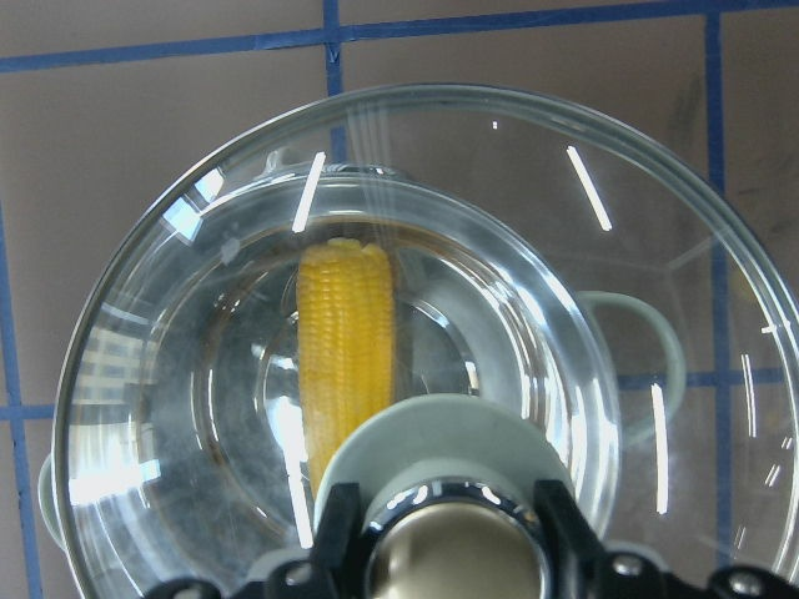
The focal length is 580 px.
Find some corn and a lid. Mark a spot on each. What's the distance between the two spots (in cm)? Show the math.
Corn: pixel (345, 293), depth ≈ 28.5 cm
Lid: pixel (387, 246), depth ≈ 27.1 cm
Gap across the image ≈ 3.1 cm
Depth gap = 28.5 - 27.1 = 1.4 cm
Straight-line distance = sqrt(gap across the image^2 + depth gap^2) = sqrt(3.1^2 + 1.4^2) = 3.4 cm
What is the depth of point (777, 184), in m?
0.37
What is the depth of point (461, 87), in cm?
18.6
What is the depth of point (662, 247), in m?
0.36
